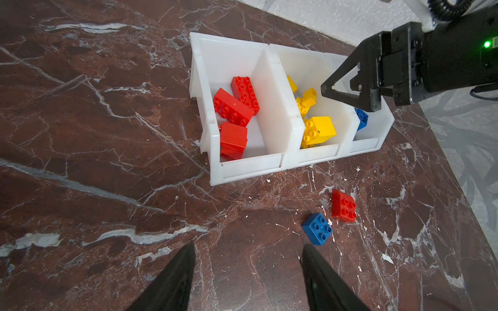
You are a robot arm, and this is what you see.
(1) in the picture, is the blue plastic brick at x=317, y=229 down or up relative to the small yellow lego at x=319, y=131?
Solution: down
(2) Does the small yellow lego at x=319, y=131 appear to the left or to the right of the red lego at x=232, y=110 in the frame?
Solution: right
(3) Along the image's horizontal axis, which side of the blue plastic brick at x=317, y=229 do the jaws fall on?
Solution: left
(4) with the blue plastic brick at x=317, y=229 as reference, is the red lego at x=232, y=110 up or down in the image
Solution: up
